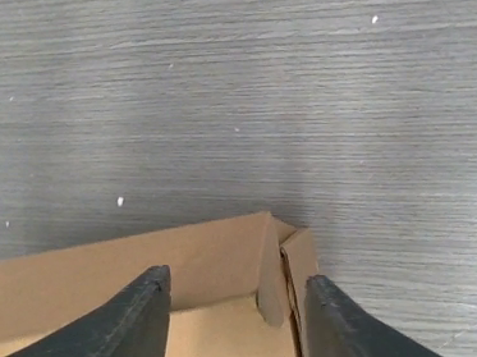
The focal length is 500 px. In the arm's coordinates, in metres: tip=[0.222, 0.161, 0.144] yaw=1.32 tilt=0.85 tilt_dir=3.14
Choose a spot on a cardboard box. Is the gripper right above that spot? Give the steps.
Cardboard box: at (241, 269)
Where the gripper would land: (262, 267)
Error right in the image ≈ -0.010 m
Error up in the image ≈ -0.002 m
Image right, in the arm's axes = (cos(yaw), sin(yaw)) = (cos(1.32), sin(1.32)) = (0.248, 0.969)
Image up, in the arm's axes = (-sin(yaw), cos(yaw)) = (-0.969, 0.248)
Move = error right × image right + error up × image up = -0.010 × (0.248, 0.969) + (-0.002) × (-0.969, 0.248) = (-0.001, -0.010) m
Goal = tip + move = (0.222, 0.161) + (-0.001, -0.010) = (0.221, 0.151) m
Distance to move = √((-0.001)² + (-0.010)²) = 0.010 m
Lined up (within 0.02 m)? 0.010 < 0.02, so yes
